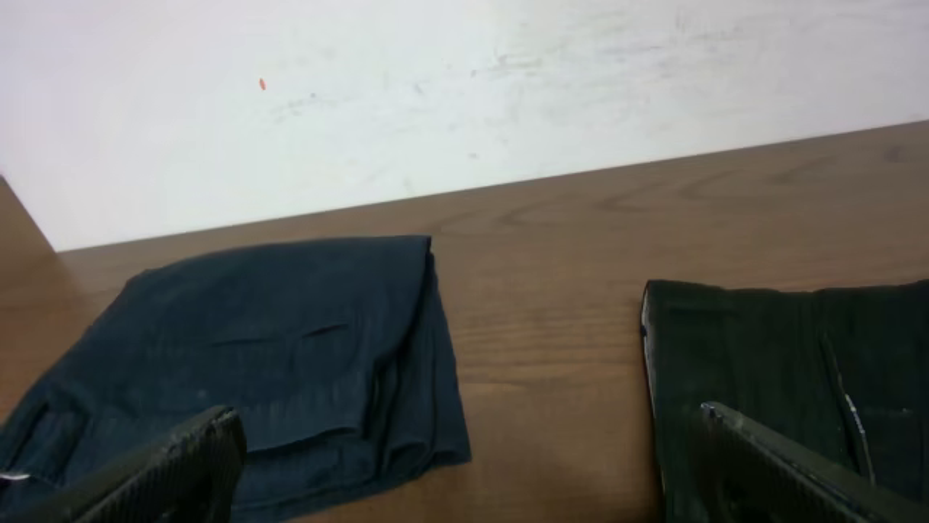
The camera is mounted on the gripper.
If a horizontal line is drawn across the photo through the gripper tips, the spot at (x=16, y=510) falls below it.
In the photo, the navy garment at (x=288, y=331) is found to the left of the gripper.
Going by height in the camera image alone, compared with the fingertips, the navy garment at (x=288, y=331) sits higher.
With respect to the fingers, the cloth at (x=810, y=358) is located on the right.
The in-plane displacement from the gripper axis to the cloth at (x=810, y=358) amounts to 21.0 cm right and 10.7 cm down.
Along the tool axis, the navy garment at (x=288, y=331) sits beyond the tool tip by 19.4 cm.
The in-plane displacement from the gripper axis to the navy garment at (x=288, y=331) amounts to 12.2 cm left and 11.1 cm down.
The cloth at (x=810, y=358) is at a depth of 28.6 cm.
